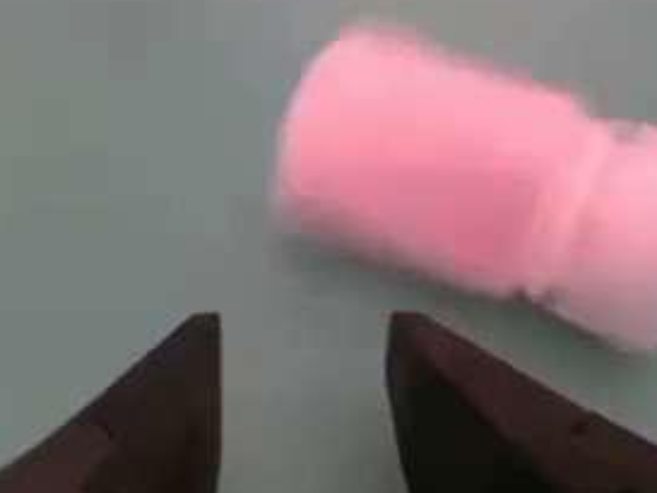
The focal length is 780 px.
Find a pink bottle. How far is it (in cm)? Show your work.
Pixel: (456, 169)
Opposite edges: (468, 288), (542, 84)
Size in the image = √((542 − 468)² + (288 − 84)²) = 217 px
True size ≈ 3.5 cm
Distance = focal length × true size / size in the image = 780 × 3.5 / 217 = 12.6 cm
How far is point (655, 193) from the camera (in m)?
0.108
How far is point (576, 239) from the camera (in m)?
0.110
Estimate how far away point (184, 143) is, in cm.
16.2
